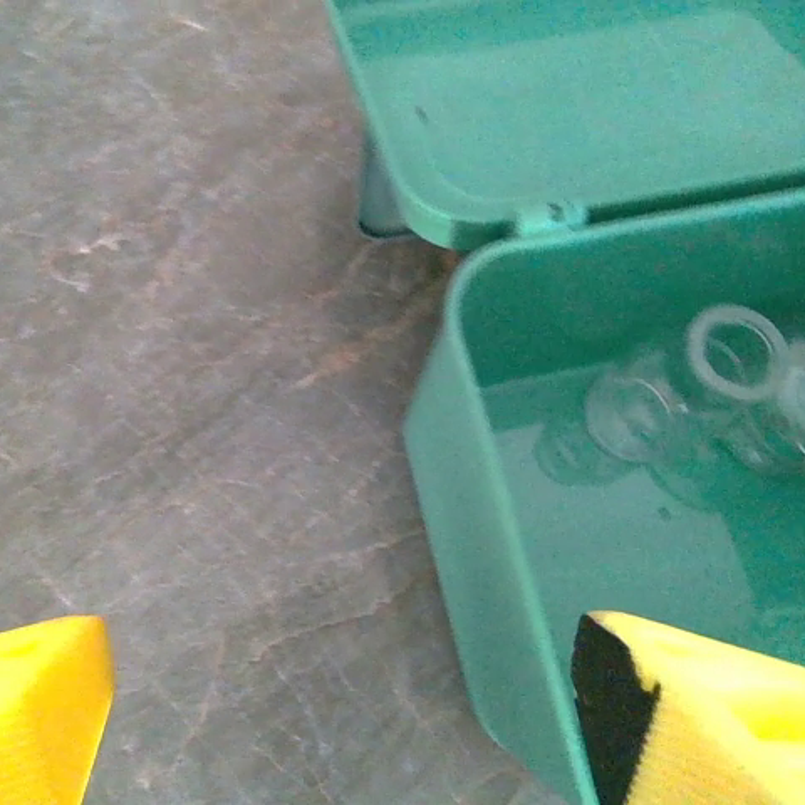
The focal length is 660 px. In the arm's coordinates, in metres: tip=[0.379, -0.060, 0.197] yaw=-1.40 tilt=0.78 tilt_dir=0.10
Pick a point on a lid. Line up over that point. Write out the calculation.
Lid: pixel (512, 113)
Spot straight below the gripper: (305, 633)
Gap right in the image: about 0.077 m
Gap up in the image: about 0.189 m
Image right, in the arm's axes = (cos(yaw), sin(yaw)) = (cos(-1.40), sin(-1.40)) = (0.170, -0.985)
Image up, in the arm's axes = (-sin(yaw), cos(yaw)) = (0.985, 0.170)
Move = gap right * image right + gap up * image up = 0.077 * (0.170, -0.985) + 0.189 * (0.985, 0.170) = (0.199, -0.044) m
Goal = tip + move = (0.379, -0.060) + (0.199, -0.044) = (0.578, -0.104) m
Distance to move = sqrt(0.199^2 + (-0.044)^2) = 0.204 m
Lined up to begin with (within 0.02 m)? 0.204 >= 0.02, so no
